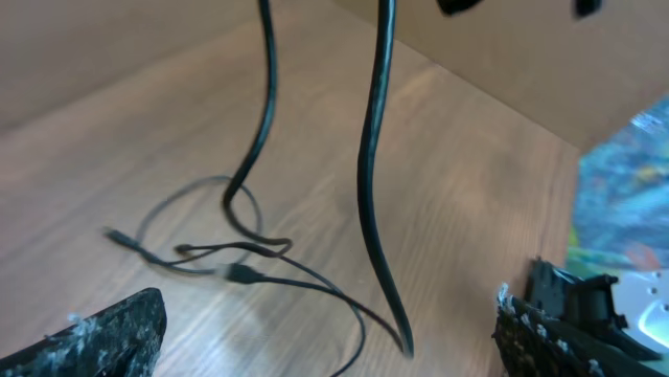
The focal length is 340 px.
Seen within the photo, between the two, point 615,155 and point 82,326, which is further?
point 615,155

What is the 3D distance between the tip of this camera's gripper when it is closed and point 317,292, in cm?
37.0

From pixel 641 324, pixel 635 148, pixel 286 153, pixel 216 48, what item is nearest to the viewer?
pixel 641 324

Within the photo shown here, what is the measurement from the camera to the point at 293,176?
0.547 m

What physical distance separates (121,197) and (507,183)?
2.194ft

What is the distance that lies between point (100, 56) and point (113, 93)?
0.057 m

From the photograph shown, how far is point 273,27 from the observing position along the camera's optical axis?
2.510ft

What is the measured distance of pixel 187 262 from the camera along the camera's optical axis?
42.8 cm

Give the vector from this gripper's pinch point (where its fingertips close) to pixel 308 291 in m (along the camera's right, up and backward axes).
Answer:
(-0.034, -0.101, -0.353)

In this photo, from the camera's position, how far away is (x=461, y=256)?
54.6cm

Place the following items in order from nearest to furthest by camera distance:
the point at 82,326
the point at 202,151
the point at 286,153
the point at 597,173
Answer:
the point at 82,326 < the point at 202,151 < the point at 286,153 < the point at 597,173

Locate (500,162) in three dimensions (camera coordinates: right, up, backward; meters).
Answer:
(0.343, 0.055, -0.706)

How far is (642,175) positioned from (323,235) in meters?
0.819

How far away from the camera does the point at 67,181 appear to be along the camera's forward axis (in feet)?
1.464

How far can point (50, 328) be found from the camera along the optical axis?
35.4 cm

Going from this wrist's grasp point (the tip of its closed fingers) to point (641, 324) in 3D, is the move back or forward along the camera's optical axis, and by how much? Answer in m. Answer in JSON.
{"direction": "forward", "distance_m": 0.214}

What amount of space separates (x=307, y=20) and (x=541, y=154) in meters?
0.630

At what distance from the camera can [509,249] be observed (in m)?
0.580

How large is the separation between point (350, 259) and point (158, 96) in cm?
41.6

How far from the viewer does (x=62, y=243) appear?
0.402 m

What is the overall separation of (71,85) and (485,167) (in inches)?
28.87

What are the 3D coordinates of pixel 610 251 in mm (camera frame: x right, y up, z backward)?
(799, -182, -975)

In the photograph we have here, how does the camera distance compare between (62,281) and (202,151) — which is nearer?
(62,281)

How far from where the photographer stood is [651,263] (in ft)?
3.026

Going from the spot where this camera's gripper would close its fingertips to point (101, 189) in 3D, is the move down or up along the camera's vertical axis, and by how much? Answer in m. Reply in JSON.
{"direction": "up", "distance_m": 0.034}

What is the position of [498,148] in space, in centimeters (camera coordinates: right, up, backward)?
(35.1, 8.8, -73.1)

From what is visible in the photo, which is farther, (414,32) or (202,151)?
(414,32)
